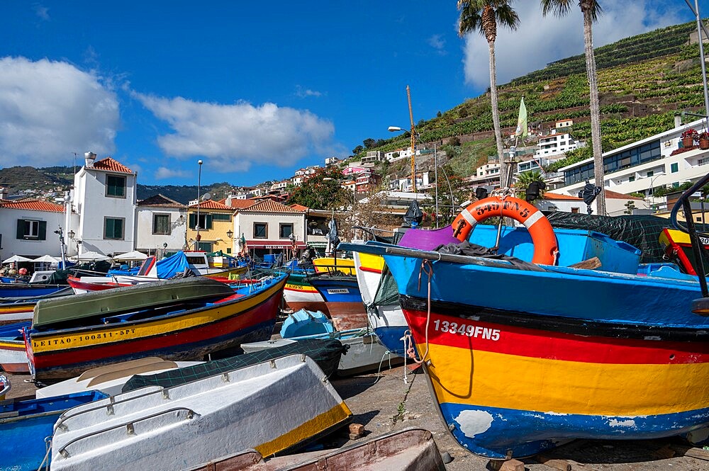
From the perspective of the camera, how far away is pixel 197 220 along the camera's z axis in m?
34.1

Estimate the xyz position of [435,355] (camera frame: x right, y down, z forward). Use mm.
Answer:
(791, 1174, 4473)

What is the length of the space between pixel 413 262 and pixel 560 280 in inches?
51.7

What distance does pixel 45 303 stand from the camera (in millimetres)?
8508

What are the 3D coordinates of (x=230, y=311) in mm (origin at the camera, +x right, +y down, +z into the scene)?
(-2640, 1619, 9797)

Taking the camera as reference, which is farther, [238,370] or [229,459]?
[238,370]

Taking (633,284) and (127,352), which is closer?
(633,284)

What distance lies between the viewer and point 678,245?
30.3 feet

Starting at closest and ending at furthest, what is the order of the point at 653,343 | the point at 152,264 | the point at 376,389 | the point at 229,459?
the point at 229,459 → the point at 653,343 → the point at 376,389 → the point at 152,264

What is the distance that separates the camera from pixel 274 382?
515cm

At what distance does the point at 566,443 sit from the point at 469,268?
2.53 meters

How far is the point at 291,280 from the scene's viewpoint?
1563 cm

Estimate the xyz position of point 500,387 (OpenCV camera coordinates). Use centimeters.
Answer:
(141, 146, 442)

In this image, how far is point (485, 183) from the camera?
6594cm

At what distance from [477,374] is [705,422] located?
2649mm

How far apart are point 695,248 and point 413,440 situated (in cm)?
266

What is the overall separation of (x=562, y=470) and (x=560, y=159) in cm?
7928

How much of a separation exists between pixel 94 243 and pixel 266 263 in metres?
15.4

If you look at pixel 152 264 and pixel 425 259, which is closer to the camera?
pixel 425 259

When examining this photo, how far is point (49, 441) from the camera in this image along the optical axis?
4.31m

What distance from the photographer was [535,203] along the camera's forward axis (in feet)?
54.2

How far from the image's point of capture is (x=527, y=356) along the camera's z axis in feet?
14.2

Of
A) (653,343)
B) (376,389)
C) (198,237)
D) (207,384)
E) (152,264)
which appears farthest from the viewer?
(198,237)
